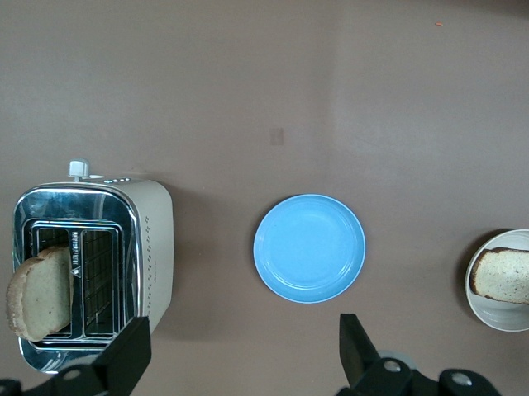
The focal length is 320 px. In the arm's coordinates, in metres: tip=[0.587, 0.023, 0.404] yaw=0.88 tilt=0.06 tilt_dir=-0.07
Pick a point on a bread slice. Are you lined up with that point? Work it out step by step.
Bread slice: at (39, 289)
Going straight down, the gripper lands at: (254, 205)
Error right in the image ≈ -0.249 m
Error up in the image ≈ -0.061 m
Image right, in the arm's axes = (cos(yaw), sin(yaw)) = (cos(0.88), sin(0.88)) = (0.637, 0.771)
Image up, in the arm's axes = (-sin(yaw), cos(yaw)) = (-0.771, 0.637)
Move = error right × image right + error up × image up = -0.249 × (0.637, 0.771) + (-0.061) × (-0.771, 0.637) = (-0.112, -0.231) m
New position = tip + move = (0.587, 0.023) + (-0.112, -0.231) = (0.475, -0.208) m
Length of the move = √((-0.112)² + (-0.231)²) = 0.257 m
Lined up (within 0.02 m)? 0.257 ≥ 0.02, so no
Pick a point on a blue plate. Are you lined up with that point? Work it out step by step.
Blue plate: at (309, 243)
Going straight down, the gripper lands at: (254, 205)
Error right in the image ≈ 0.098 m
Error up in the image ≈ -0.070 m
Image right, in the arm's axes = (cos(yaw), sin(yaw)) = (cos(0.88), sin(0.88)) = (0.637, 0.771)
Image up, in the arm's axes = (-sin(yaw), cos(yaw)) = (-0.771, 0.637)
Move = error right × image right + error up × image up = 0.098 × (0.637, 0.771) + (-0.070) × (-0.771, 0.637) = (0.116, 0.031) m
New position = tip + move = (0.587, 0.023) + (0.116, 0.031) = (0.703, 0.054) m
Length of the move = √(0.116² + 0.031²) = 0.120 m
Lined up (within 0.02 m)? 0.120 ≥ 0.02, so no
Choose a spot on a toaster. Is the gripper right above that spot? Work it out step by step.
Toaster: at (112, 220)
Going straight down, the gripper lands at: (254, 205)
Error right in the image ≈ -0.168 m
Error up in the image ≈ 0.014 m (as if seen from straight overhead; perspective puts the point's pixel below the landing spot)
Image right, in the arm's axes = (cos(yaw), sin(yaw)) = (cos(0.88), sin(0.88)) = (0.637, 0.771)
Image up, in the arm's axes = (-sin(yaw), cos(yaw)) = (-0.771, 0.637)
Move = error right × image right + error up × image up = -0.168 × (0.637, 0.771) + 0.014 × (-0.771, 0.637) = (-0.118, -0.121) m
New position = tip + move = (0.587, 0.023) + (-0.118, -0.121) = (0.469, -0.098) m
Length of the move = √((-0.118)² + (-0.121)²) = 0.169 m
Lined up (within 0.02 m)? 0.169 ≥ 0.02, so no
